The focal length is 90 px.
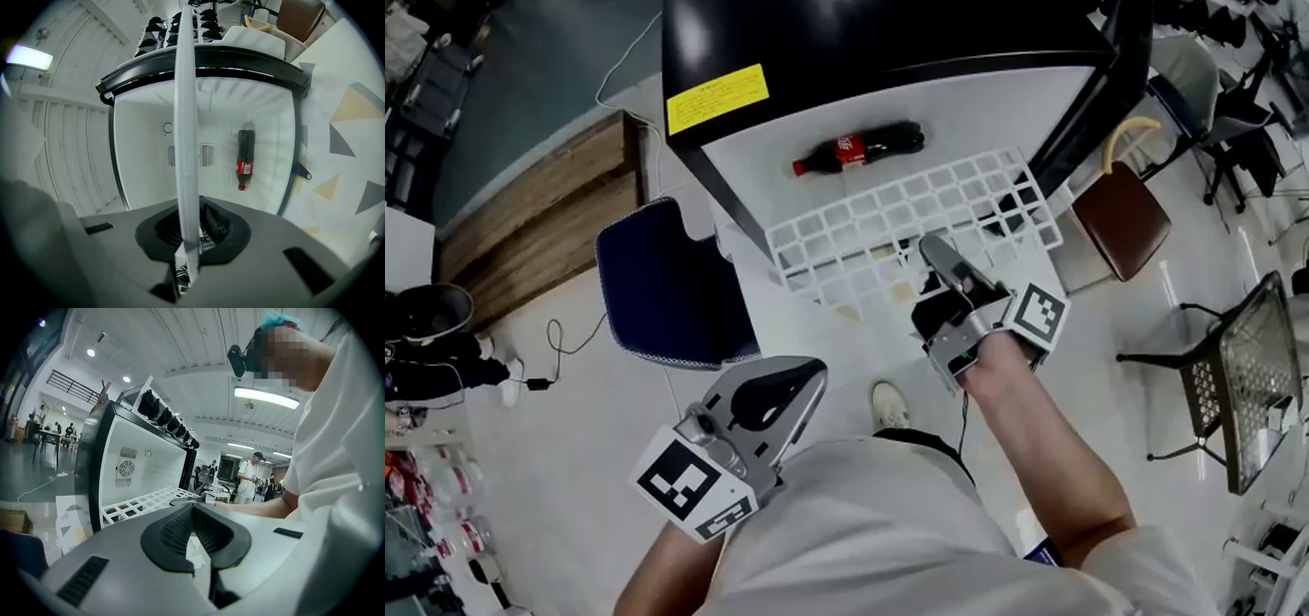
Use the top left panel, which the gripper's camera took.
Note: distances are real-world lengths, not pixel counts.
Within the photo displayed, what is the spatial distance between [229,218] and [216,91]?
218mm

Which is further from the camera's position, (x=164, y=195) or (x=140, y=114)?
(x=164, y=195)

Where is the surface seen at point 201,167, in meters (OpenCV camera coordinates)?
(0.032, 0.058, 0.383)

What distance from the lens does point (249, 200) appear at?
1.007 feet

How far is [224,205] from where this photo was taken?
86 mm

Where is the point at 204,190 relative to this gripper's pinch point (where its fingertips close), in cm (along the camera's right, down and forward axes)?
(5.5, 11.5, 29.5)

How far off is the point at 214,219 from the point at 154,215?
0.056 m

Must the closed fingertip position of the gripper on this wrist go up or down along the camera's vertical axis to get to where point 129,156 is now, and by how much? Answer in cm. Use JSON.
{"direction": "up", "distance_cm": 4.6}

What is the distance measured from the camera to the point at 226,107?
25.7cm

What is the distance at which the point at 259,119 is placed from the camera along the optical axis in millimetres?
257

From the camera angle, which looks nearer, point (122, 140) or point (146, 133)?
point (122, 140)

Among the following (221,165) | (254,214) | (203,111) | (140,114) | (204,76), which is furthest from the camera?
(221,165)

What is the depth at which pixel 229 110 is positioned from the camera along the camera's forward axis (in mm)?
272

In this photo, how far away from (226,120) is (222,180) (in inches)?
10.08

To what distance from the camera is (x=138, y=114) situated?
23.2 centimetres

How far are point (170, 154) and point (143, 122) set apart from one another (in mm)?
168

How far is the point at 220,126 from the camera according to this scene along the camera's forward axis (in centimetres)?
34.6

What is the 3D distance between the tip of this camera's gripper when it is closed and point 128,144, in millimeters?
214

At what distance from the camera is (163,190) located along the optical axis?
15.61 inches

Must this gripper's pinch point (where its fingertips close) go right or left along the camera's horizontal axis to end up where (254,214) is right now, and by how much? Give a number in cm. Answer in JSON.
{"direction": "right", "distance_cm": 6.3}

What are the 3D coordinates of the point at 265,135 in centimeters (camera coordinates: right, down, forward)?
(22.3, -5.9, 23.4)

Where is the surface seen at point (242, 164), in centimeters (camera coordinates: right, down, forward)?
(17.7, 3.8, 30.9)

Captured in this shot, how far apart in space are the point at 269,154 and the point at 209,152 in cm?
21.4

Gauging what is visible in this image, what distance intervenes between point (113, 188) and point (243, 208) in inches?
93.28

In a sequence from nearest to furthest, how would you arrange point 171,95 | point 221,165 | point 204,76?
point 204,76 < point 171,95 < point 221,165

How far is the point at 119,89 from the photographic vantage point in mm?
142

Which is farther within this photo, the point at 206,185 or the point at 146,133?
the point at 206,185
